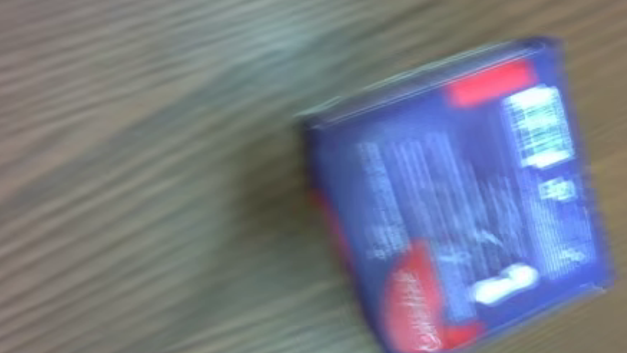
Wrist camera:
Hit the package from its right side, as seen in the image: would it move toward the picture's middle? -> yes
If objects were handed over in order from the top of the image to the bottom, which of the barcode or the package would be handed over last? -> the package
